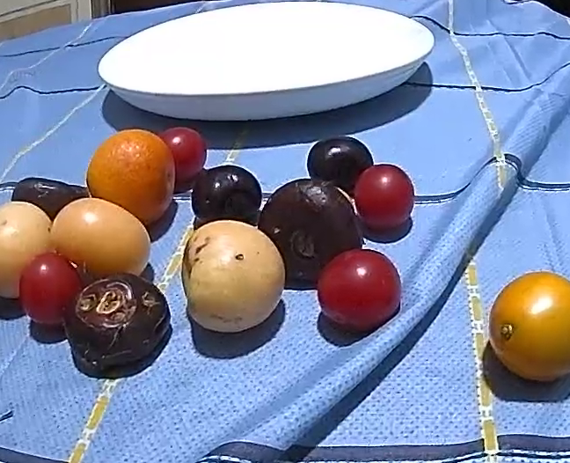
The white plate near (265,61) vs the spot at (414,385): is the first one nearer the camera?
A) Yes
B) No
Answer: B)
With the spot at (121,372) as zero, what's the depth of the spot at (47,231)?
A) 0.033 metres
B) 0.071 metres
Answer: A)
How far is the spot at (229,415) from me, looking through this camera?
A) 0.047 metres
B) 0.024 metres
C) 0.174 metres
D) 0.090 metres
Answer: C)
